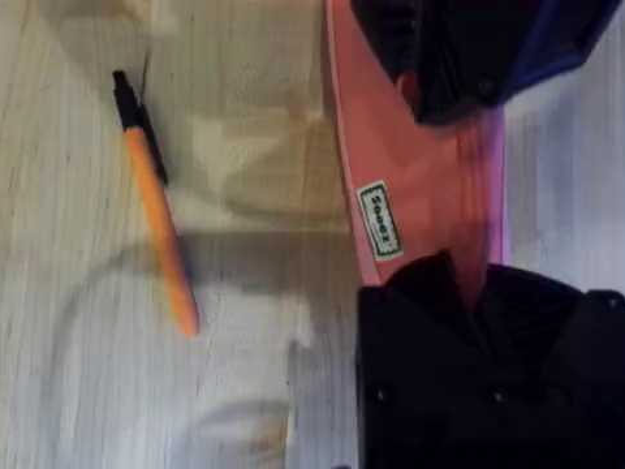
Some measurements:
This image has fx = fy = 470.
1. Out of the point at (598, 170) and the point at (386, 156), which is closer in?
point at (386, 156)
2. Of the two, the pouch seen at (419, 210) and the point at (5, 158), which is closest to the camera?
pouch seen at (419, 210)
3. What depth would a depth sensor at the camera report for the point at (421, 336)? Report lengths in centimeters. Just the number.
13.7
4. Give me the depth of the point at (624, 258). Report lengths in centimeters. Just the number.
26.6
